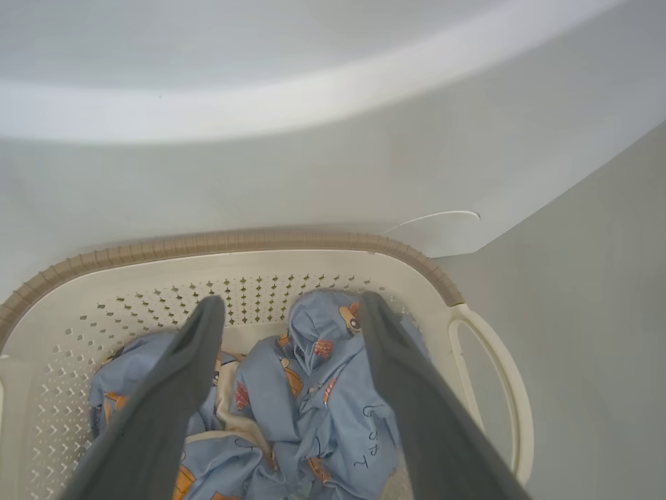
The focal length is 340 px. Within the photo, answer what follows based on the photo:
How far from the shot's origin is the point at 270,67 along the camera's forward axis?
12.7 centimetres

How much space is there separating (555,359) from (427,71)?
0.35 m

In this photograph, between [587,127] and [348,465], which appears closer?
[587,127]

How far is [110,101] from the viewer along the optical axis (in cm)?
11.8

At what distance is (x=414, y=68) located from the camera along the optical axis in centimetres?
13.7

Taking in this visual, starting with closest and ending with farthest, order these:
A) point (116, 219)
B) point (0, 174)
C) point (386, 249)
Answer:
1. point (0, 174)
2. point (116, 219)
3. point (386, 249)

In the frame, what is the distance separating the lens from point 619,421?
0.36 m

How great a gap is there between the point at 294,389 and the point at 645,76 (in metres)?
0.28

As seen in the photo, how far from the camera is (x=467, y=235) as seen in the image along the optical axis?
1.103 ft

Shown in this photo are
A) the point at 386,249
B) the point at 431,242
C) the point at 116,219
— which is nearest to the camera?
the point at 116,219

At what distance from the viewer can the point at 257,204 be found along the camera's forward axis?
7.46 inches

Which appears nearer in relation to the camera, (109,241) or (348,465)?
(109,241)

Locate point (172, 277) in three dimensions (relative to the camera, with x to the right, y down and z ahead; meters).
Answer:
(-0.106, 0.018, 0.218)

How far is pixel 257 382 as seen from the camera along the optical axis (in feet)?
0.87

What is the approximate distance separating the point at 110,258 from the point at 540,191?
0.993ft

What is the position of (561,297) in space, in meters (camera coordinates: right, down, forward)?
(0.256, 0.053, 0.404)

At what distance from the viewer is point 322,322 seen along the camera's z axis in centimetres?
26.3

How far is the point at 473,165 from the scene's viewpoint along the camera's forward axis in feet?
0.67

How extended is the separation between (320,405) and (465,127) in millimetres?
198

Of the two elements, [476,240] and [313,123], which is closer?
[313,123]

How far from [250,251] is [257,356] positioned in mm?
103

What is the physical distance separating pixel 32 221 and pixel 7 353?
77mm

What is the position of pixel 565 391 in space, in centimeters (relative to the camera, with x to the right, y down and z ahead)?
(23.3, 14.2, 36.0)
